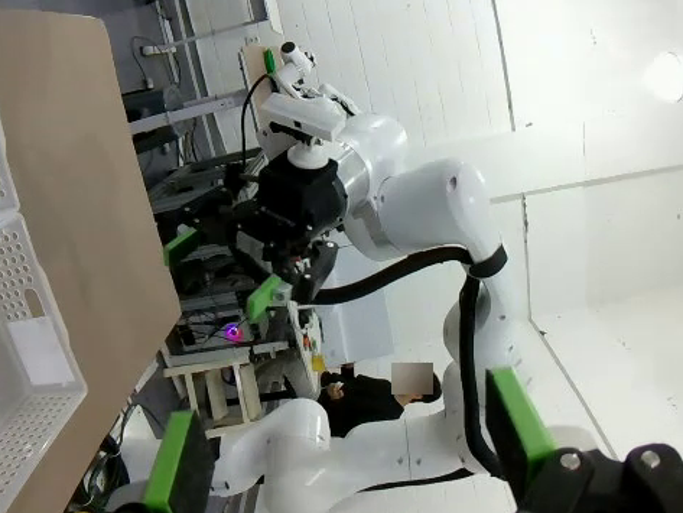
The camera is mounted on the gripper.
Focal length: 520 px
Between pixel (638, 337) and pixel (44, 286), which is further from where the shot was taken?
pixel (638, 337)

Between pixel (627, 70) and pixel (299, 122), which is further from where the shot was taken?
pixel (627, 70)

Between pixel (181, 343) and pixel (615, 244), which is further from where the shot was taken?
pixel (615, 244)

Give me the range from the camera to pixel (422, 185). I need it in cm.
56

